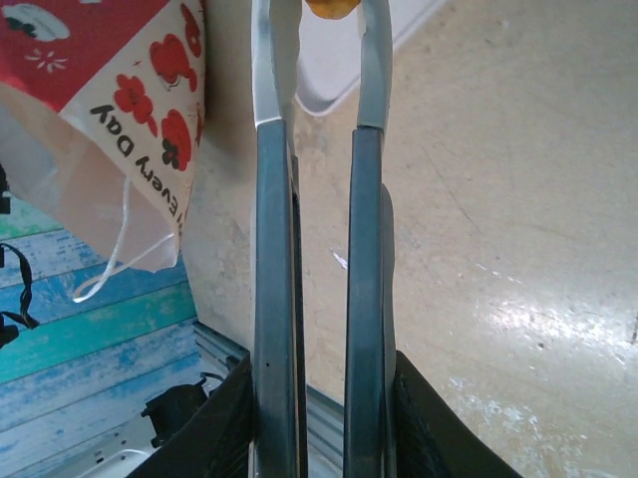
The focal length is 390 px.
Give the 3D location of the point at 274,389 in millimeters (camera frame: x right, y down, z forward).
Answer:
(-8, 29, 73)

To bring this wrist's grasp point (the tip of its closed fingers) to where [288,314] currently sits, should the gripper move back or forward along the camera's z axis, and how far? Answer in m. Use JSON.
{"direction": "back", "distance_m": 0.017}

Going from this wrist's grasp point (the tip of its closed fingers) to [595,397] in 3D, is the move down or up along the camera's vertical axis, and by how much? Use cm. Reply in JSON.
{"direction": "down", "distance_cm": 4.6}

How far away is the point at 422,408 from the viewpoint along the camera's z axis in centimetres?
6.6

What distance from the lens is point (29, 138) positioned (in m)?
0.339

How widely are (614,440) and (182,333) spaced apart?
797 millimetres

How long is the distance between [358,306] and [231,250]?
19.02 inches

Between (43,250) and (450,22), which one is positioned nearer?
(450,22)

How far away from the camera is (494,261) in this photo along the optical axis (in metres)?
0.215

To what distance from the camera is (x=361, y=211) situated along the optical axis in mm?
84

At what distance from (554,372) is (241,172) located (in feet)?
1.195

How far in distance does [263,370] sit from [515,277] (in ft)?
0.577

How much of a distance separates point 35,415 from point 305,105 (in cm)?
76.4

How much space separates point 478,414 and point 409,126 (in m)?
0.190

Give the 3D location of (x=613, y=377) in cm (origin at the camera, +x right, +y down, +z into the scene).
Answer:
(13.7, 6.6, 17.9)

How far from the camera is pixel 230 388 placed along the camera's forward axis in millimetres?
73

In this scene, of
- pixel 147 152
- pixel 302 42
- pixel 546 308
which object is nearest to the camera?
pixel 546 308

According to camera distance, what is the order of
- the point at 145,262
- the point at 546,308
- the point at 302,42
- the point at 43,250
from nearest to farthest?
the point at 546,308, the point at 302,42, the point at 145,262, the point at 43,250

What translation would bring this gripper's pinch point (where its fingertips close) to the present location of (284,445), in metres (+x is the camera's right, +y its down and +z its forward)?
(-0.007, 0.000, -0.035)

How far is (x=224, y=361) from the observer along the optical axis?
0.714m

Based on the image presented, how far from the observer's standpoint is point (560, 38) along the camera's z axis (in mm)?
164

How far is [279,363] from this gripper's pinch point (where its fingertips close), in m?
0.024

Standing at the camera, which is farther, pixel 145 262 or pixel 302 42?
pixel 145 262

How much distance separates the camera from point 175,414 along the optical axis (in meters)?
0.503

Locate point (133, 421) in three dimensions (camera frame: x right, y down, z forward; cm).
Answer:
(-24.1, 23.9, 50.0)

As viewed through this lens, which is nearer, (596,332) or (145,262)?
(596,332)

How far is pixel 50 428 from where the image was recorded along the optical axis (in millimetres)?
707
